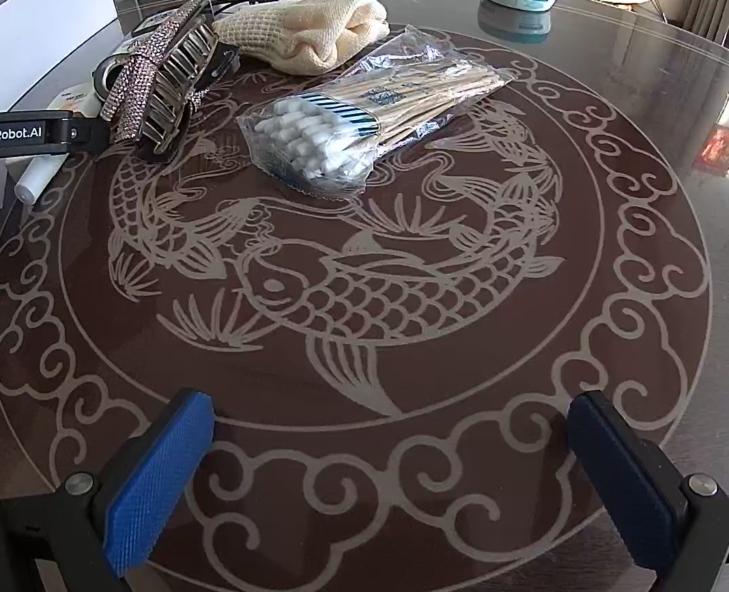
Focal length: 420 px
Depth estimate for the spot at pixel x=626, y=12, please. 0.328m, roughly.
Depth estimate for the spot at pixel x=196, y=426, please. 0.105m, roughly.
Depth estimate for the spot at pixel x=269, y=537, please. 0.100m, roughly.
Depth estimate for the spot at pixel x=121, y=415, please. 0.119m, roughly.
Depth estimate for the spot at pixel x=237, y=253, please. 0.153m, roughly.
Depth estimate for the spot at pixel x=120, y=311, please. 0.141m, roughly.
